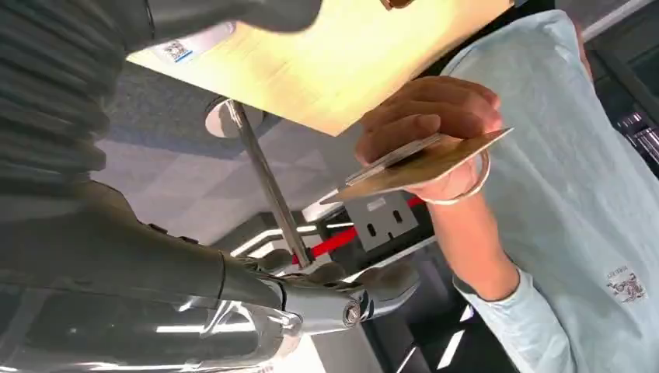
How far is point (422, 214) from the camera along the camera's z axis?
45.10 inches

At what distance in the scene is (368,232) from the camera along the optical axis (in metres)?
1.144

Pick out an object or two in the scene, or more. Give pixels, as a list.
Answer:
- card (423, 165)
